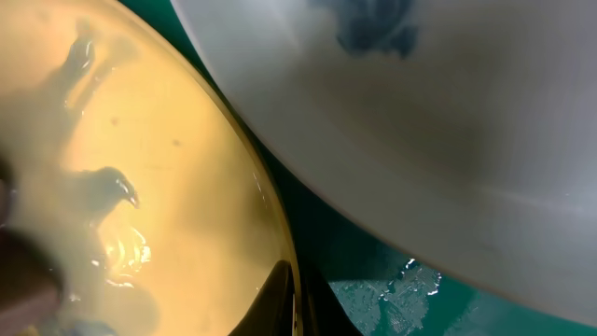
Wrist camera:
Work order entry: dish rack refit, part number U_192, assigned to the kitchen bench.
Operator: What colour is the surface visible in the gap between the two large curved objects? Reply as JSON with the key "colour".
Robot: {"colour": "dark green"}
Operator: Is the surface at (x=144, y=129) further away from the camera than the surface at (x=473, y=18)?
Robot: Yes
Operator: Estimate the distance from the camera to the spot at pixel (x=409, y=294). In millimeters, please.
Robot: Close to 93mm.
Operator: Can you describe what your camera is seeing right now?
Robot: Two smooth, rounded objects that look like dishes fill most of the view, a cream or pale yellow one on the left and a whitish-grey one on the upper right. A dark green surface with some wet-looking or shiny patches shows between and below them. A dark pointed shape, possibly part of the gripper, rises from the bottom edge, and there is a blurry dark brownish shape at the left edge.
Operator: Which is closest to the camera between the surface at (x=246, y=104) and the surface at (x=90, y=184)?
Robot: the surface at (x=246, y=104)
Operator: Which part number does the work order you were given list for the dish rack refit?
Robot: The work order lists part number U_192.
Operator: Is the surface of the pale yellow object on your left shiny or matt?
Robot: Shiny, with bright reflections
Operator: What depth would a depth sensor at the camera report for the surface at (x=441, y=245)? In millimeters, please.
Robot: It's about 82mm away.
